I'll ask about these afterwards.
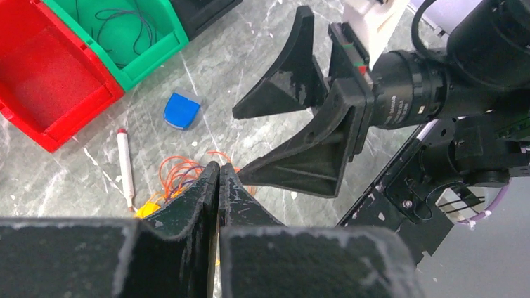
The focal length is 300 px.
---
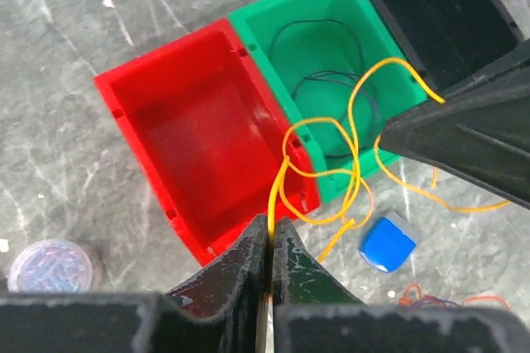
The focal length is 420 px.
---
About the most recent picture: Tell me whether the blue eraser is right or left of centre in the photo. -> right
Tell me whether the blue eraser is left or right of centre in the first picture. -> left
